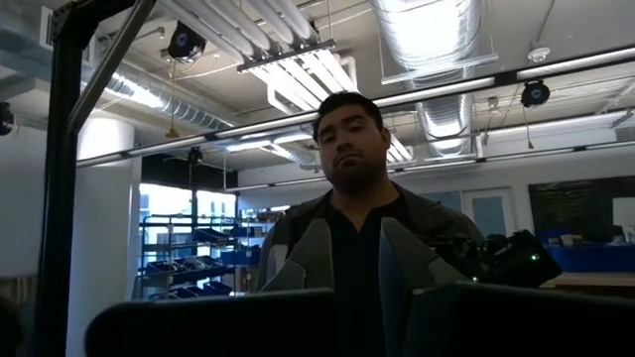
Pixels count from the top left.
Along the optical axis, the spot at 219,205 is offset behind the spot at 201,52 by 3.00 metres.
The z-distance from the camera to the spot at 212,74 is 3.20 metres.
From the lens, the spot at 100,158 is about 3.59 metres away.
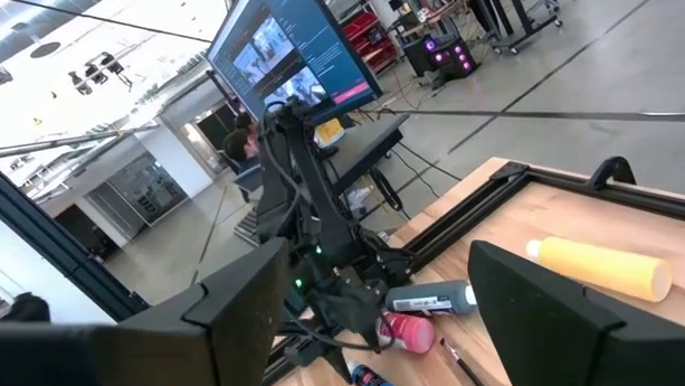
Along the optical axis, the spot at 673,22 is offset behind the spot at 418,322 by 2.16 metres.
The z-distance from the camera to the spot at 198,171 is 5.01 metres.
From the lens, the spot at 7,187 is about 0.52 metres away.
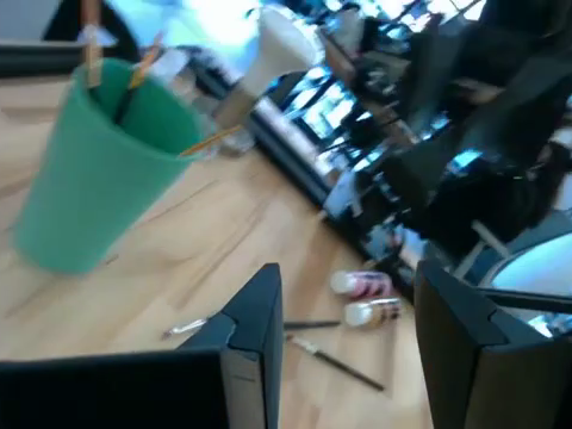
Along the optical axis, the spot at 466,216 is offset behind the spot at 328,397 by 1.67 metres.
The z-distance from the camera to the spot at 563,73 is 0.19 metres.
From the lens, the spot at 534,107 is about 0.20 metres away.
